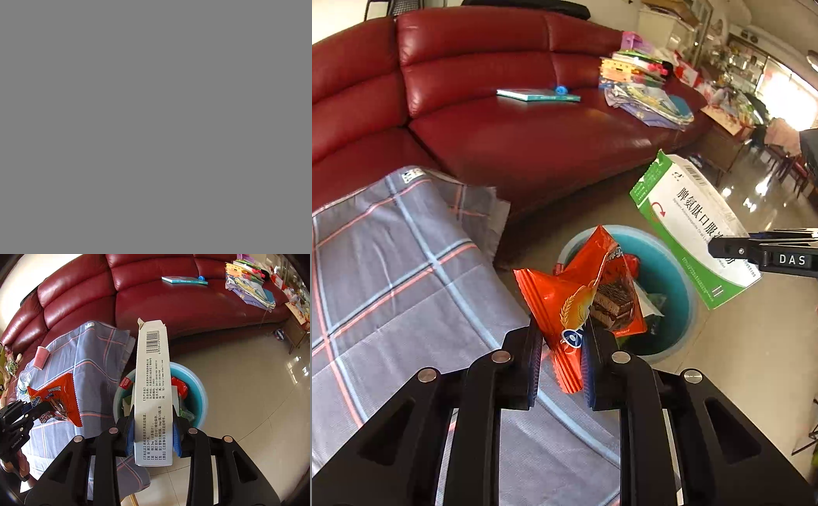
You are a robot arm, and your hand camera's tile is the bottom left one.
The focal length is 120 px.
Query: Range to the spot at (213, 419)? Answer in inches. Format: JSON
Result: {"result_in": 24}
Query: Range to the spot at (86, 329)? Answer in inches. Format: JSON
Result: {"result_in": 15}
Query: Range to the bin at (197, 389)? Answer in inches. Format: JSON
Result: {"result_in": 11}
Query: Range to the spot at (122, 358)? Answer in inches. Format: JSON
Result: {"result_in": 19}
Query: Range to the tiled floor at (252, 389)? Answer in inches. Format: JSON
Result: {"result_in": 25}
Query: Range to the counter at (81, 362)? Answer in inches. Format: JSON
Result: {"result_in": 12}
